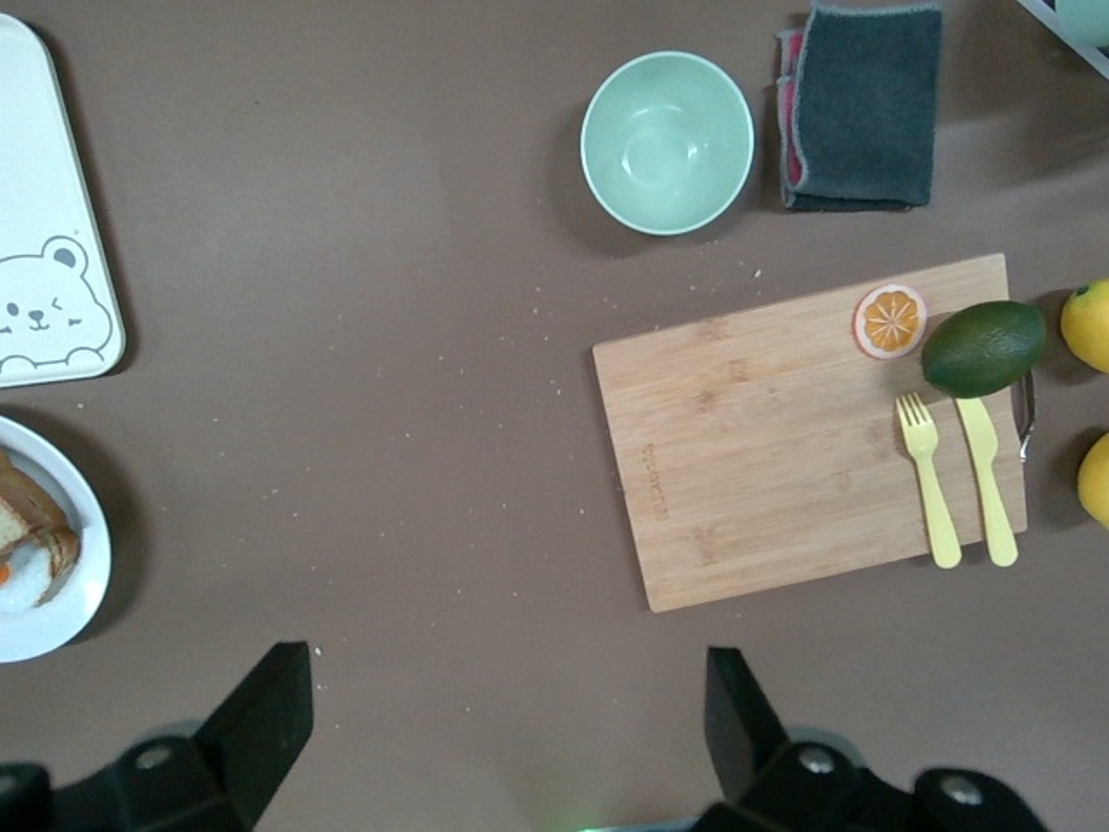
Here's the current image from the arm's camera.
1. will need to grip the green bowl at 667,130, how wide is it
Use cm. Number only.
11.9
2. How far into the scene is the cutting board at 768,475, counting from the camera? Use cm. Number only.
55.4
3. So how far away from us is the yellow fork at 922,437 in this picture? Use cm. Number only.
53.5
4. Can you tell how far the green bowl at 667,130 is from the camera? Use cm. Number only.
49.4
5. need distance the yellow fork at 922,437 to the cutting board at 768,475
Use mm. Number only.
125
